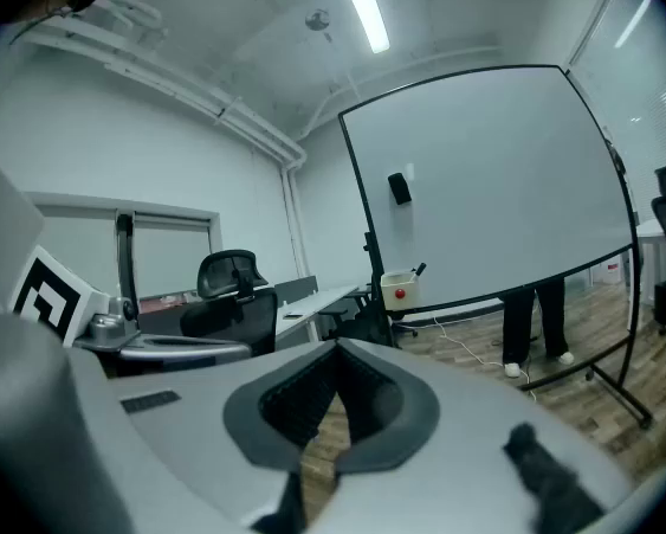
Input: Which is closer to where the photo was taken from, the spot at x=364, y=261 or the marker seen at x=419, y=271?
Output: The marker seen at x=419, y=271 sits closer.
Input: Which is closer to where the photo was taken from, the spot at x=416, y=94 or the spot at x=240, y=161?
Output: The spot at x=416, y=94 sits closer.
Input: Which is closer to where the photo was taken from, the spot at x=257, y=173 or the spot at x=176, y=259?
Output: The spot at x=176, y=259 sits closer.
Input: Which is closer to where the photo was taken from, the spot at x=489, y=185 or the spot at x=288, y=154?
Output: The spot at x=489, y=185 sits closer.
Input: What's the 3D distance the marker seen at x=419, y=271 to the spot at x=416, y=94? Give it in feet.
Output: About 2.4 feet, straight-line.
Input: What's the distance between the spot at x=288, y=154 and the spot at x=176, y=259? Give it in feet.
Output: Around 6.6 feet.
